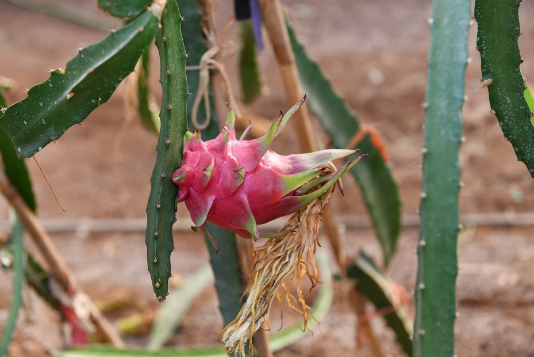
The real width of the green cactus stem seen at <342, 137> is roughly 41 millimeters.
A grasp on the dragon fruit seen at <249, 177> requires a jaw opening of about 98 millimeters.
